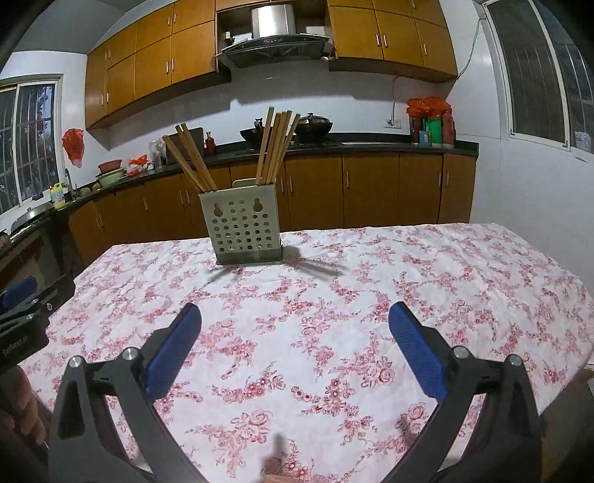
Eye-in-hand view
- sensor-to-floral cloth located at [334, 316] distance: 28.7 cm
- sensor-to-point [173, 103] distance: 173.6 cm
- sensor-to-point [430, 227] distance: 51.7 cm
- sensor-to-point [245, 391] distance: 19.2 cm
